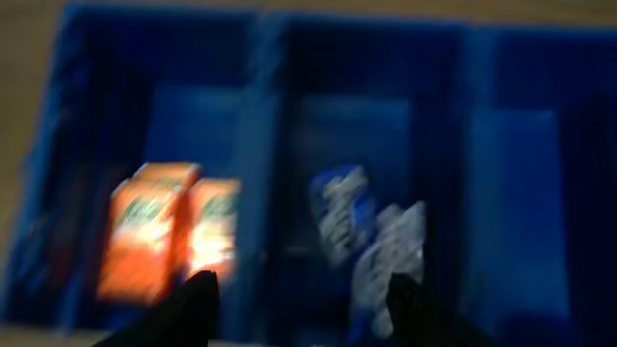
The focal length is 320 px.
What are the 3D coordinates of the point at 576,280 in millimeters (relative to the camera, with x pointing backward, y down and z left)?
(-189, 63, -163)

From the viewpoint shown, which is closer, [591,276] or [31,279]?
[31,279]

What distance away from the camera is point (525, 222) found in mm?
206

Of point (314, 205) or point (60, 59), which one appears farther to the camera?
point (314, 205)

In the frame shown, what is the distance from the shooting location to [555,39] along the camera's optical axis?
150 millimetres

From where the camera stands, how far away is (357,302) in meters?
0.161

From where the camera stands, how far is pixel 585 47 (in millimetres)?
154

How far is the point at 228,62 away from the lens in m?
0.188

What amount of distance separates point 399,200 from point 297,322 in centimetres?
9.9

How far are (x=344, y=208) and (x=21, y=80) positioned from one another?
259 mm

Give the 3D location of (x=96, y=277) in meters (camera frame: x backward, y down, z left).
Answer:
(-0.168, 0.054, 0.113)

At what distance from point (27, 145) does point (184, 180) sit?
0.132 m

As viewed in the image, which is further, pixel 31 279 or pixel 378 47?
pixel 378 47

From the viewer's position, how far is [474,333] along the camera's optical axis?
0.065 m

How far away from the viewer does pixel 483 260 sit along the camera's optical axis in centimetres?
12.8

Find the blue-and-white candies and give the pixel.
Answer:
[371, 231]

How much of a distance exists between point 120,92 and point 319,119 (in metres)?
0.123

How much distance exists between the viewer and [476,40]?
0.481ft
